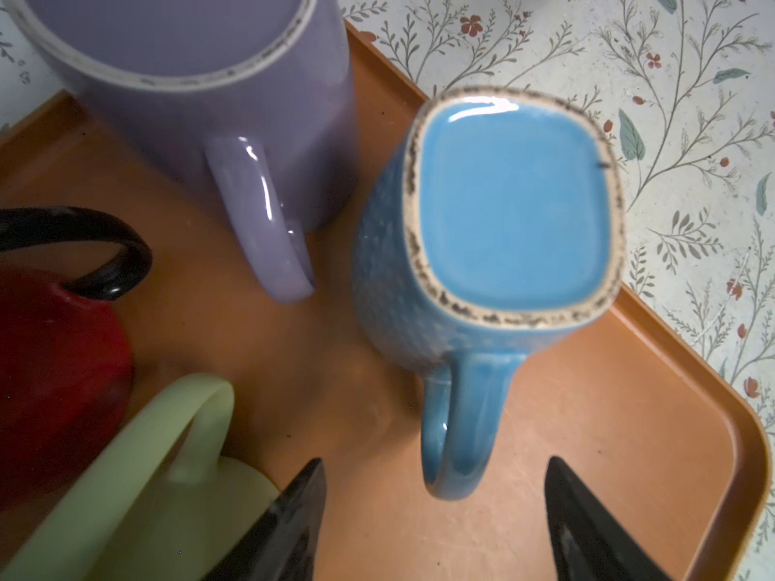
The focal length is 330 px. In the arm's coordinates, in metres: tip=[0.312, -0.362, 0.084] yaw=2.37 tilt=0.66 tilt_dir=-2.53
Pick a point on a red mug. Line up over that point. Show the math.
Red mug: pixel (51, 361)
Where the gripper would land: (411, 429)
Offset right in the image ≈ -0.123 m
Offset up in the image ≈ 0.031 m
Image right, in the arm's axes = (cos(yaw), sin(yaw)) = (cos(2.37), sin(2.37)) = (-0.717, 0.697)
Image up, in the arm's axes = (-sin(yaw), cos(yaw)) = (-0.697, -0.717)
Move = offset right × image right + offset up × image up = -0.123 × (-0.717, 0.697) + 0.031 × (-0.697, -0.717) = (0.067, -0.108) m
New position = tip + move = (0.312, -0.362) + (0.067, -0.108) = (0.379, -0.470) m
Length of the move = √(0.067² + (-0.108)²) = 0.127 m
Lined up to begin with (within 0.02 m)? 0.127 ≥ 0.02, so no
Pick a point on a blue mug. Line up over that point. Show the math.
Blue mug: pixel (490, 247)
Where the gripper would land: (411, 429)
Offset right in the image ≈ 0.007 m
Offset up in the image ≈ 0.053 m
Image right, in the arm's axes = (cos(yaw), sin(yaw)) = (cos(2.37), sin(2.37)) = (-0.717, 0.697)
Image up, in the arm's axes = (-sin(yaw), cos(yaw)) = (-0.697, -0.717)
Move = offset right × image right + offset up × image up = 0.007 × (-0.717, 0.697) + 0.053 × (-0.697, -0.717) = (-0.042, -0.033) m
New position = tip + move = (0.312, -0.362) + (-0.042, -0.033) = (0.270, -0.395) m
Length of the move = √((-0.042)² + (-0.033)²) = 0.053 m
Lined up to begin with (within 0.02 m)? 0.053 ≥ 0.02, so no
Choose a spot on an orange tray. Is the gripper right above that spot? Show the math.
Orange tray: pixel (619, 402)
Where the gripper would land: (411, 429)
Offset right in the image ≈ 0.115 m
Offset up in the image ≈ 0.008 m
Image right, in the arm's axes = (cos(yaw), sin(yaw)) = (cos(2.37), sin(2.37)) = (-0.717, 0.697)
Image up, in the arm's axes = (-sin(yaw), cos(yaw)) = (-0.697, -0.717)
Move = offset right × image right + offset up × image up = 0.115 × (-0.717, 0.697) + 0.008 × (-0.697, -0.717) = (-0.088, 0.074) m
New position = tip + move = (0.312, -0.362) + (-0.088, 0.074) = (0.224, -0.288) m
Length of the move = √((-0.088)² + 0.074²) = 0.115 m
Lined up (within 0.02 m)? 0.115 ≥ 0.02, so no
